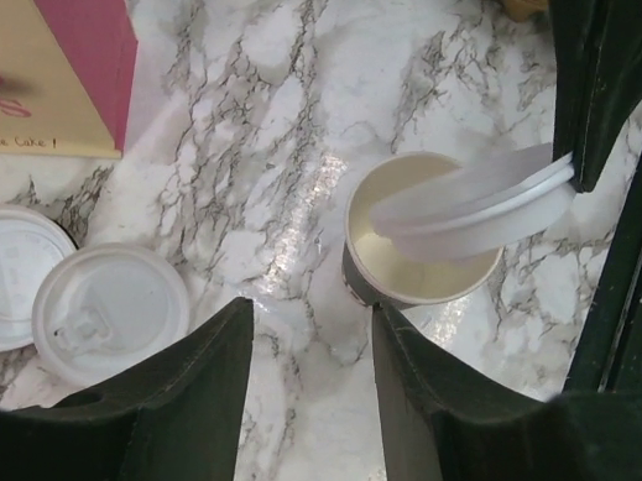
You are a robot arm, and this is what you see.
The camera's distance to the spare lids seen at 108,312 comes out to 316mm.
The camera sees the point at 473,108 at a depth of 419mm.
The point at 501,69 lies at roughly 434mm from the camera.
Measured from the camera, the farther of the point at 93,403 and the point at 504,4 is the point at 504,4.
